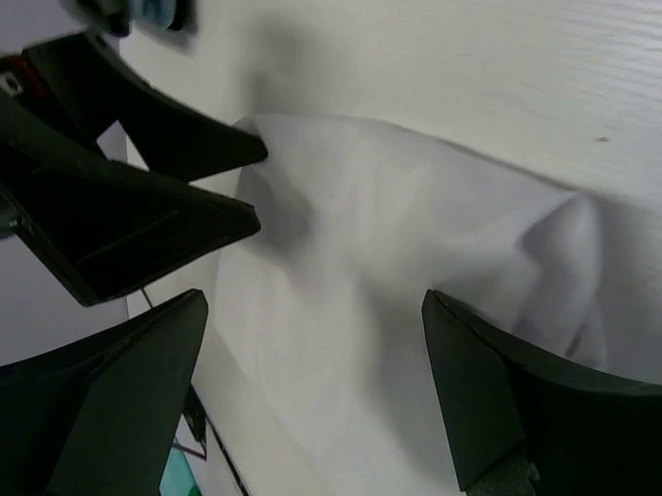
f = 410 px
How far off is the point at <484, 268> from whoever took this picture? Around 15.7 centimeters
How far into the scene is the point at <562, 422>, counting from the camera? Around 6.2 centimeters
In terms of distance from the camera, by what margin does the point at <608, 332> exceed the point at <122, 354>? Around 5.0 centimeters
